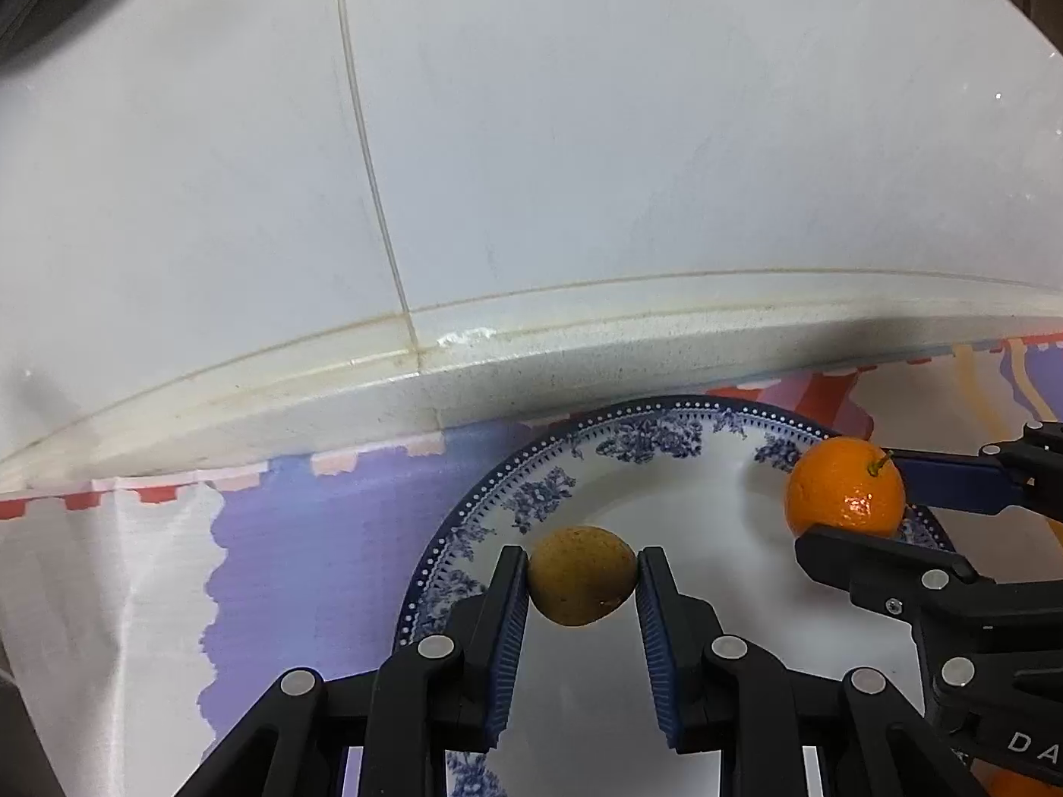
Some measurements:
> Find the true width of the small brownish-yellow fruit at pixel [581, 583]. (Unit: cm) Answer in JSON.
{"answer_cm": 2.6}
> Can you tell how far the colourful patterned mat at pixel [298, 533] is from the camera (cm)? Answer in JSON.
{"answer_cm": 16.7}
